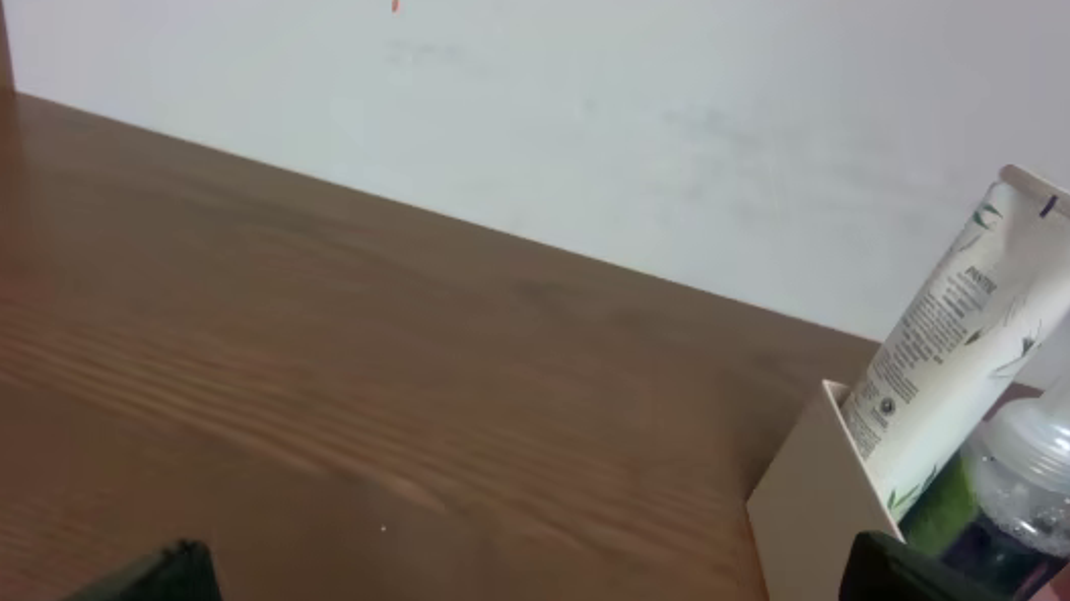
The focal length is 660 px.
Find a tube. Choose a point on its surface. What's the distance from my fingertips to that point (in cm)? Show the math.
Where the fingertips would meet: at (506, 569), depth ~ 9.5 cm
Tube: at (1034, 244), depth ~ 24.8 cm
Forward = object depth - fingertip depth = 24.8 - 9.5 = 15.3 cm
Right of the fingertips ~ 19.9 cm
Down from the fingertips ~ -6.9 cm
Total distance = sqrt(forward**2 + right**2 + down**2) = sqrt(15.3**2 + 19.9**2 + (-6.9)**2) = 26.0 cm
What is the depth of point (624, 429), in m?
0.410
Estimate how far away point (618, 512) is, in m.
0.348
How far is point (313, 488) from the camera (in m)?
0.312
